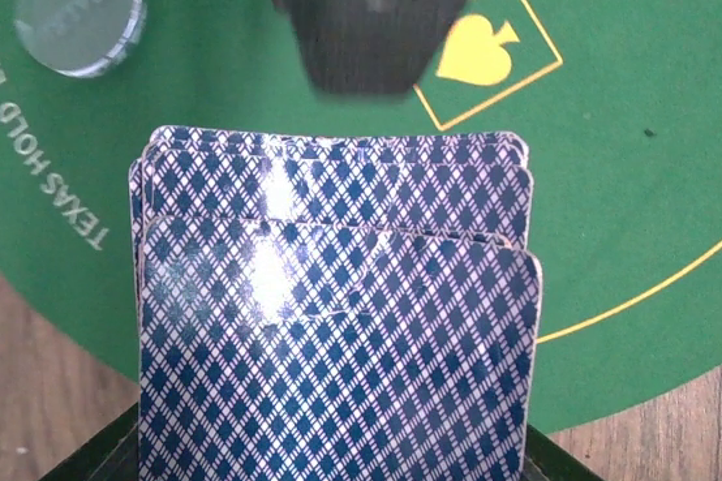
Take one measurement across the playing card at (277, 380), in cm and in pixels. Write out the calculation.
Physical span ≈ 5.4 cm
Endpoints: (141, 378), (528, 385)
Span in pixels = √((528 - 141)² + (385 - 378)²) = 387 px
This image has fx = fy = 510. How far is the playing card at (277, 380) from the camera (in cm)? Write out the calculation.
Depth = focal length · physical span / span in pixels = 510 · 5.4 / 387 = 7.1 cm
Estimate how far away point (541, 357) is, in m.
0.203
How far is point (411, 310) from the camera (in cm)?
7.0
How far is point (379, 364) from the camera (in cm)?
7.0
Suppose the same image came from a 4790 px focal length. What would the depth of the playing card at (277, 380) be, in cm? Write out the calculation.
Depth = focal length · physical span / span in pixels = 4790 · 5.4 / 387 = 66.8 cm
